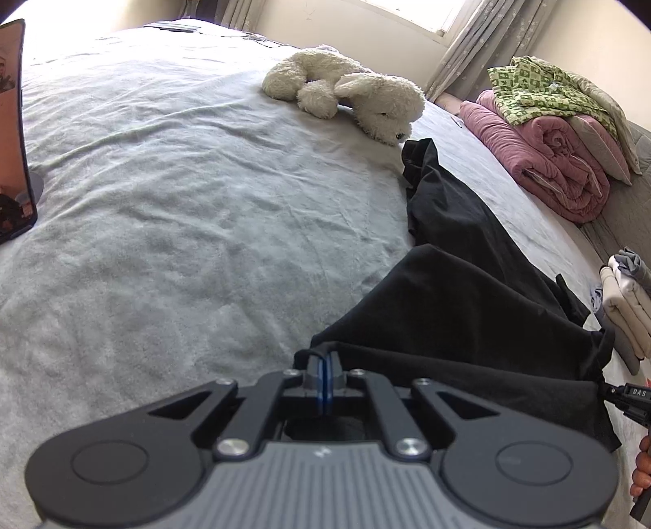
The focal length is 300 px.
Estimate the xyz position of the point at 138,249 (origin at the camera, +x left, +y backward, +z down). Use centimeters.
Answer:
(11.1, -15.9, -2.3)

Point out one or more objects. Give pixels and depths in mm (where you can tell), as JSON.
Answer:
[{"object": "phone", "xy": [12, 134]}, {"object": "grey bed sheet", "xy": [183, 228], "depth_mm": 184}, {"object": "black garment", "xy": [468, 309]}, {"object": "white plush dog", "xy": [346, 88], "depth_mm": 390}]

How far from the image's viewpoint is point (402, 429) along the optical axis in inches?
2.64

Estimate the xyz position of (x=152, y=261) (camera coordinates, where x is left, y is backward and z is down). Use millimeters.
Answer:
(100, -159, -15)

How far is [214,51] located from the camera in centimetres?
61.4

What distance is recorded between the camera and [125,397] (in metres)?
0.110

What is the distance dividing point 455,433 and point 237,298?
0.134 m

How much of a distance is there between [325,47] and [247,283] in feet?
1.856

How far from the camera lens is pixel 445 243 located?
0.260 metres

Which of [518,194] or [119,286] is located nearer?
[119,286]

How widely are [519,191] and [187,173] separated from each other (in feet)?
2.813

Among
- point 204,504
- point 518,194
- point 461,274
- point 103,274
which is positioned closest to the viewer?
point 204,504

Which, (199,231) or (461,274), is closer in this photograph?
(199,231)

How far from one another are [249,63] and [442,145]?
1.673ft

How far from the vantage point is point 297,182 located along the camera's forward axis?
27.4 cm

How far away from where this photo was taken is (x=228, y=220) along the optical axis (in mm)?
204

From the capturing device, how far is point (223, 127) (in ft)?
0.980

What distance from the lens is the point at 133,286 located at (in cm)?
14.5
